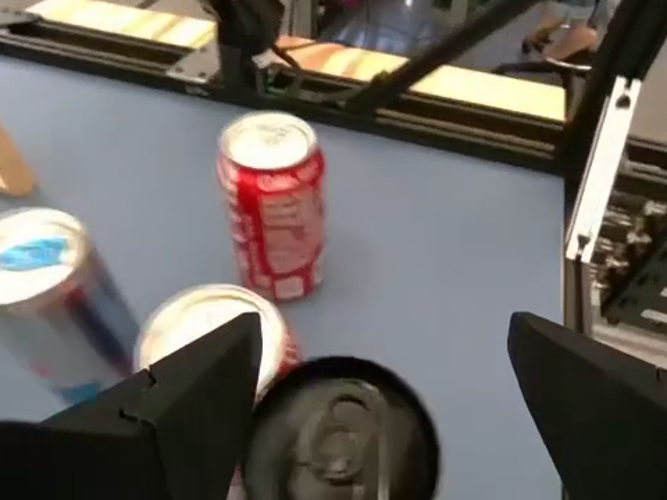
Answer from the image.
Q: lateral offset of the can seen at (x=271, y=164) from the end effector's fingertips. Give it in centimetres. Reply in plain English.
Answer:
Lining my fingers up with the can seen at (x=271, y=164) takes a sideways move of 4.9 centimetres to the left.
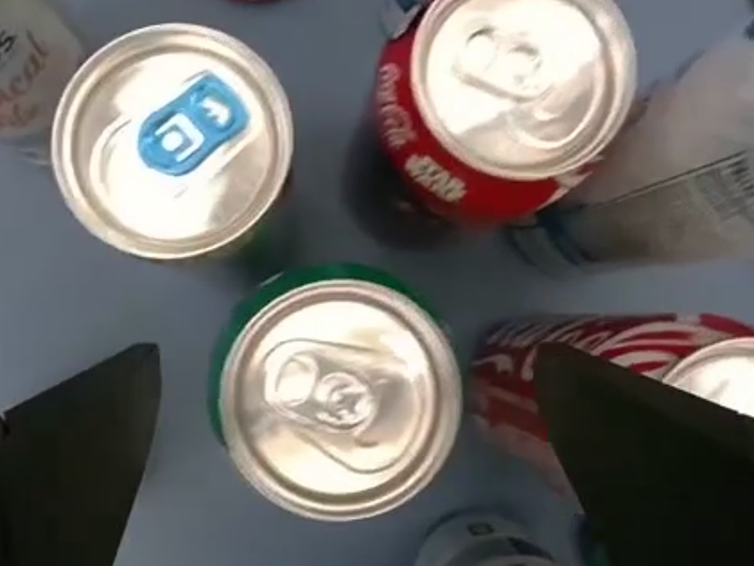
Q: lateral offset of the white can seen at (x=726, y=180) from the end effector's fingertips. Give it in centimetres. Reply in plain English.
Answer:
Lining my fingers up with the white can seen at (x=726, y=180) takes a sideways move of 9.7 centimetres to the right.
